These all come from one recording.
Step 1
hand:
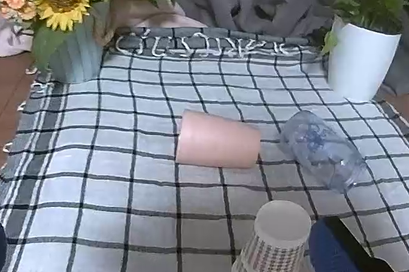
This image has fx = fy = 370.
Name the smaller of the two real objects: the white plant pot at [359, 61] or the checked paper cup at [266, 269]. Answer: checked paper cup
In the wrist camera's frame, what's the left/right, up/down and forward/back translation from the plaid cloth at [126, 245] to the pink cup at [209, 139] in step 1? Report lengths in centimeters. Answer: 10.1 to the right, then 11.4 up, then 7.4 forward
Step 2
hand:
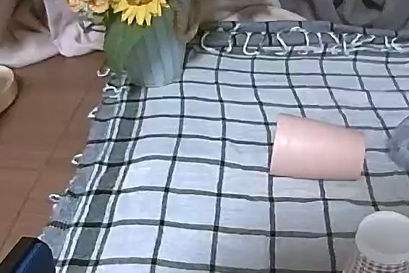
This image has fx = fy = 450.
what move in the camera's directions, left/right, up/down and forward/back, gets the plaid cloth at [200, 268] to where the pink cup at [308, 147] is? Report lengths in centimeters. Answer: 11.6 to the right, then 11.4 up, then 7.6 forward
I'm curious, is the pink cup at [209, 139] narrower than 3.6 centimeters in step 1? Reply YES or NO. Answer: NO
